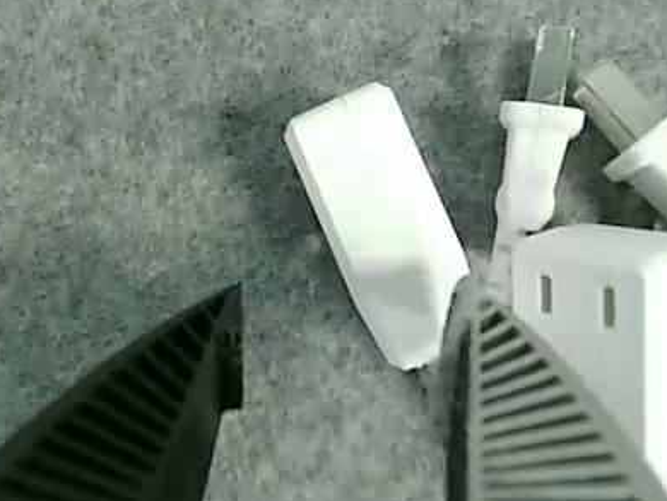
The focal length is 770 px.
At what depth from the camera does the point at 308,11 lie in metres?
0.156

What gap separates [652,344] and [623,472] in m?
0.033

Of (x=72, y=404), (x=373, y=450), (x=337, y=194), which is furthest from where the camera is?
(x=373, y=450)

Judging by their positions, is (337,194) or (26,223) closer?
(337,194)

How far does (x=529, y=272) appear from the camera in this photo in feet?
0.429

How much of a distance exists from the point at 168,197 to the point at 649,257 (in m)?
0.091

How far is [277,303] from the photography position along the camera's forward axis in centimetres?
15.7

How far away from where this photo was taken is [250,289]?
15.7cm

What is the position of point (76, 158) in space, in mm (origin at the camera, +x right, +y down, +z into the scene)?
(-55, -19, 160)

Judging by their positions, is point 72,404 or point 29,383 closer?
point 72,404

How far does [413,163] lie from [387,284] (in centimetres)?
2.0

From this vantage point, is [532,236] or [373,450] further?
[373,450]

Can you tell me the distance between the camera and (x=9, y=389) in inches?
6.34

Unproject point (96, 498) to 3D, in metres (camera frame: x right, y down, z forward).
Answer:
(-0.026, 0.027, 0.086)

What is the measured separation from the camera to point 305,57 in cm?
15.6

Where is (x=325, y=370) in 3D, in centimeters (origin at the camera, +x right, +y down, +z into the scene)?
(-0.2, 2.4, 15.7)

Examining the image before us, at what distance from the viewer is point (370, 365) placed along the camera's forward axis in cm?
15.6

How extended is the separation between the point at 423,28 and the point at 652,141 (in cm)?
4.8

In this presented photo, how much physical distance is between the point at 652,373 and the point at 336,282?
0.061m

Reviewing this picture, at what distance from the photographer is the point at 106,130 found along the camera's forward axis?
15.9cm

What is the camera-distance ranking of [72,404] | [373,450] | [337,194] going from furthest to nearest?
[373,450] > [337,194] > [72,404]

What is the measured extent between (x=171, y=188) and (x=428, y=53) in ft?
0.194

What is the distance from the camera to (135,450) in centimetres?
9.3
